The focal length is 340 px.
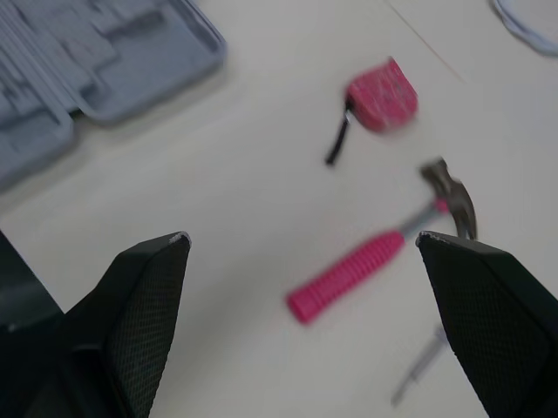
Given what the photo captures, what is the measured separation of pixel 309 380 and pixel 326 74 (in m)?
0.25

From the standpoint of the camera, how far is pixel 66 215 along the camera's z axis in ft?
0.73

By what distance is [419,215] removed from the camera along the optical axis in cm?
28.0

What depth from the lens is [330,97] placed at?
29.8 centimetres

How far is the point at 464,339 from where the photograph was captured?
0.08 m

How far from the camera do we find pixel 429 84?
331 millimetres

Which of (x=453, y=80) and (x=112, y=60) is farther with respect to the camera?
(x=453, y=80)

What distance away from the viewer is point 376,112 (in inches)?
11.24

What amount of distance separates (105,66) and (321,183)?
0.605 ft

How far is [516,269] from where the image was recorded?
0.232ft

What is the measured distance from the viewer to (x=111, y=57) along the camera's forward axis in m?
0.25

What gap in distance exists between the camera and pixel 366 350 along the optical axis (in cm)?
24.2

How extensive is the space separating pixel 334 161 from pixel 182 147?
11.8 cm

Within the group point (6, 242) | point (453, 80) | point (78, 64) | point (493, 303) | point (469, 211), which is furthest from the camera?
point (453, 80)

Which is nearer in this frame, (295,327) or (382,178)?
(295,327)

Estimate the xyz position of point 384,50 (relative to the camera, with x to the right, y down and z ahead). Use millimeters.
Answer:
(101, -157, 329)

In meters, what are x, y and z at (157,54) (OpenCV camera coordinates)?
(-0.097, -0.123, 0.263)

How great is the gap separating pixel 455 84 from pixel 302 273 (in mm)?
254

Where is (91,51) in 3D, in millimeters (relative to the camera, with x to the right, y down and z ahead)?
(-142, -119, 250)

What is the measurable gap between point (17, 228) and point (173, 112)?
12.9 cm

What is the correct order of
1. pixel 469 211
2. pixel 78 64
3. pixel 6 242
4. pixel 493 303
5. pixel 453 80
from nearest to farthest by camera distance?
1. pixel 493 303
2. pixel 6 242
3. pixel 78 64
4. pixel 469 211
5. pixel 453 80

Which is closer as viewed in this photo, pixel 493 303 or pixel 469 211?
pixel 493 303

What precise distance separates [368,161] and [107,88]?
0.21 m
